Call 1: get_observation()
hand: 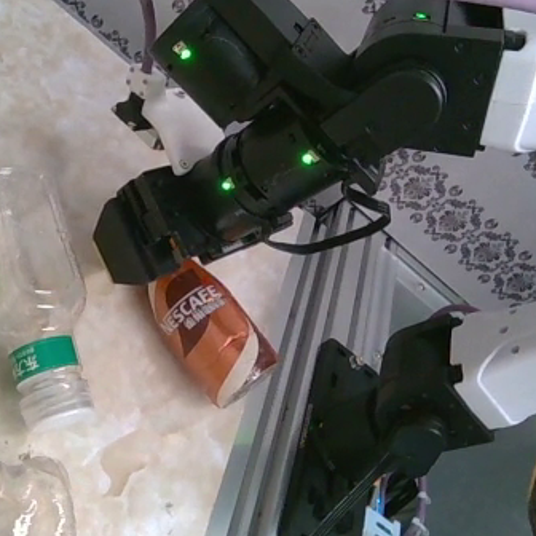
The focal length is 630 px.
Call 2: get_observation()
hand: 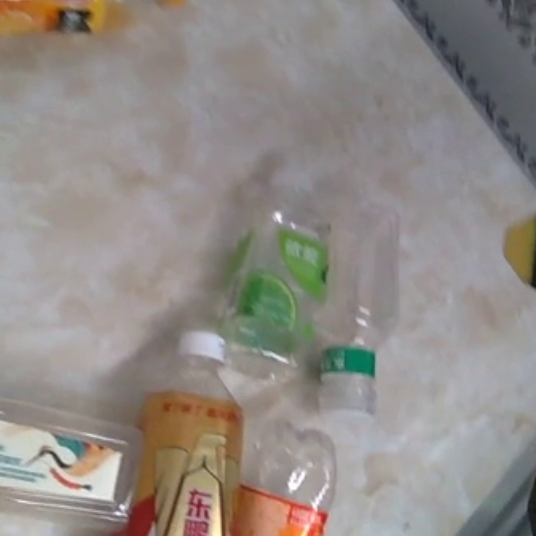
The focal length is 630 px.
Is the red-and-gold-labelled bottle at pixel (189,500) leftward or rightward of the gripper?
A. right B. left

B.

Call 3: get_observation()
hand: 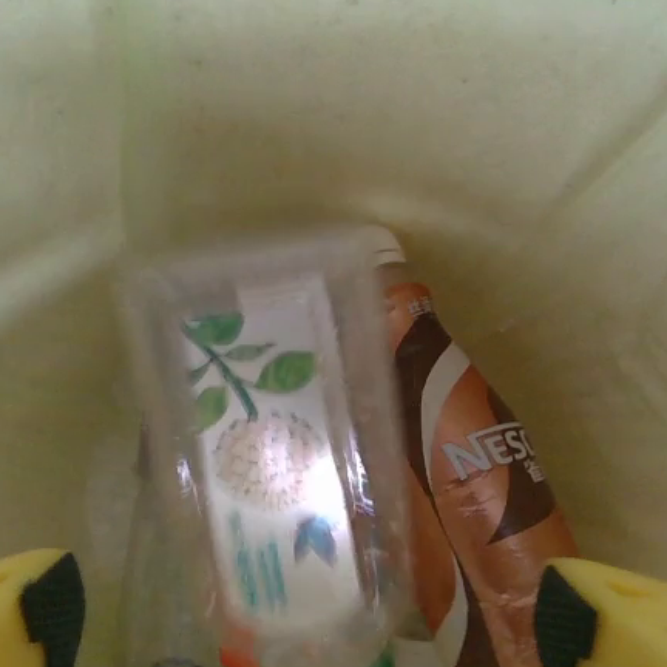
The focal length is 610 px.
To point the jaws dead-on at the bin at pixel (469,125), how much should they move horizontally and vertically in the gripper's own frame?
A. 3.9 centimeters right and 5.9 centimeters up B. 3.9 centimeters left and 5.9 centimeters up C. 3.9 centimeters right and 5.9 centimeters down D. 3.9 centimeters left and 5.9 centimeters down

A.

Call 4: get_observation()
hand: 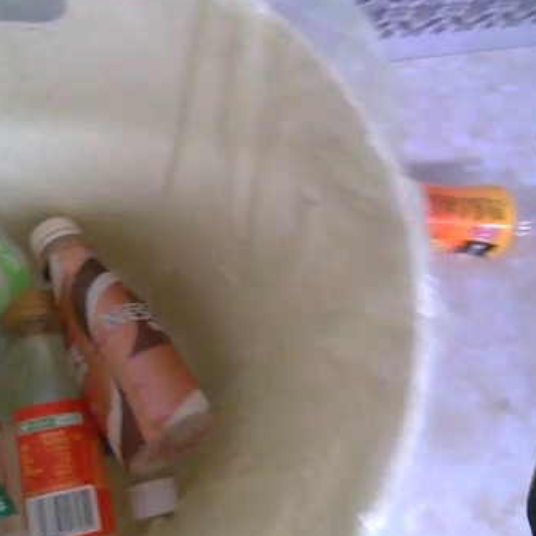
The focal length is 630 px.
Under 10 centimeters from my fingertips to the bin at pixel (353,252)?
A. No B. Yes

A.

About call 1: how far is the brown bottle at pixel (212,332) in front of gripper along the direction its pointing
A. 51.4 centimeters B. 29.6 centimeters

B.

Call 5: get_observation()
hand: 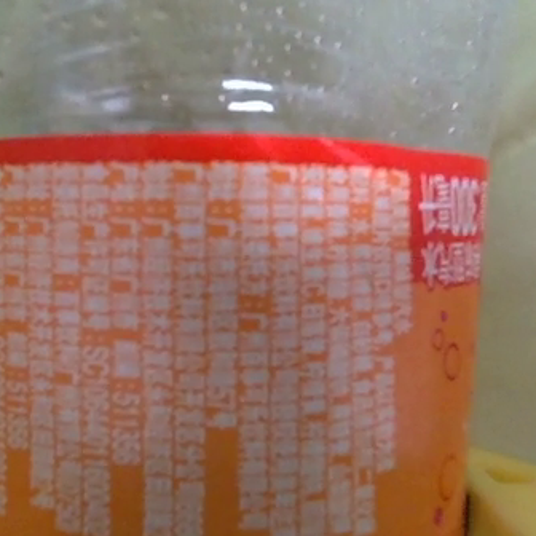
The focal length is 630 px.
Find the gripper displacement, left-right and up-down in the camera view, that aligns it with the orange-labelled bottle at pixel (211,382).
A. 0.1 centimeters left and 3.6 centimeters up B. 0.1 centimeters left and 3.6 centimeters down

A.

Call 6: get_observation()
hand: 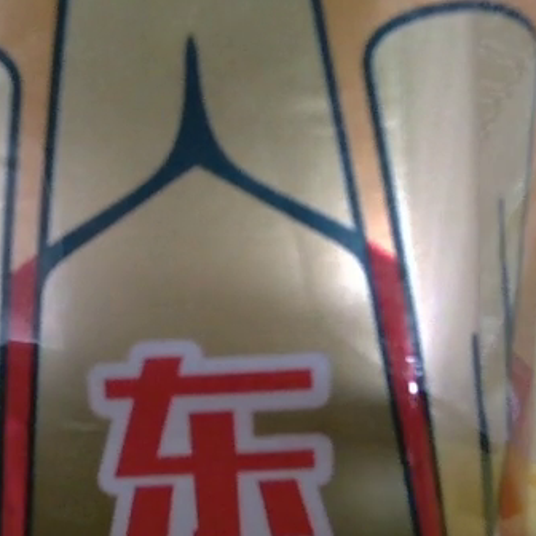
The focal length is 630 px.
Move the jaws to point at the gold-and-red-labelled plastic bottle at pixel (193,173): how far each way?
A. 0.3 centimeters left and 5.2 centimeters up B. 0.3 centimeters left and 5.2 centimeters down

A.

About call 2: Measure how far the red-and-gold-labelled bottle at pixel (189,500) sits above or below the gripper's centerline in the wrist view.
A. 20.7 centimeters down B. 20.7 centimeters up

A.

